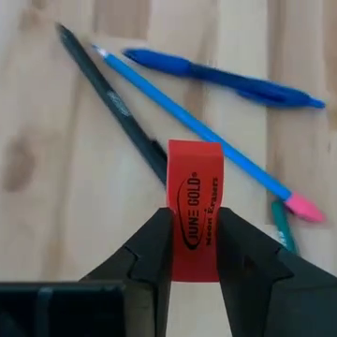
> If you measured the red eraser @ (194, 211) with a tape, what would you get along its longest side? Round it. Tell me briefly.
4 cm.
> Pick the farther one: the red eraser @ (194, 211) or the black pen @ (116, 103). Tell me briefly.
The black pen, it's more distant.
